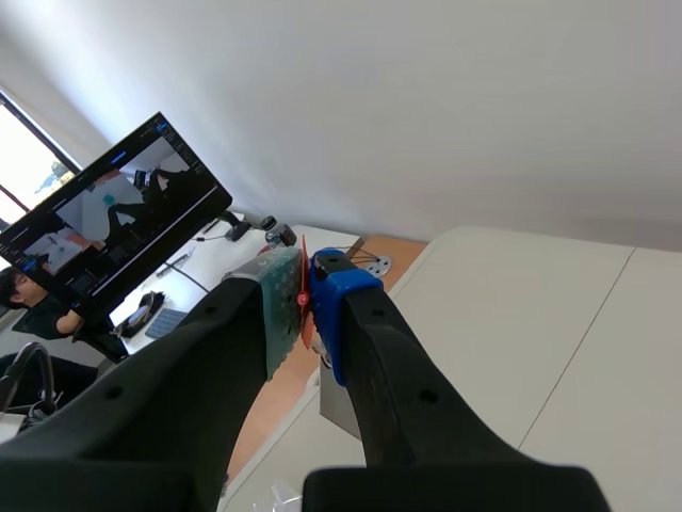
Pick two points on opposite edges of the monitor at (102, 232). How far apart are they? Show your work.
Real size ≈ 60.3 cm
Opposite edges: (40, 285), (195, 154)
Apparent size = √((195 - 40)² + (285 - 154)²) = 203 px
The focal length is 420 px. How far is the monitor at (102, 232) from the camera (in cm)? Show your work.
Distance from the camera = focal length × real size / apparent size = 420 × 60.3 / 203 = 124.8 cm
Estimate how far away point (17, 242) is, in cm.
116.8
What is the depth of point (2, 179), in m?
2.782
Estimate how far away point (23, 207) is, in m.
2.870
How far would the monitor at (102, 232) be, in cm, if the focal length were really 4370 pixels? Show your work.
Distance from the camera = focal length × real size / apparent size = 4370 × 60.3 / 203 = 1298.1 cm
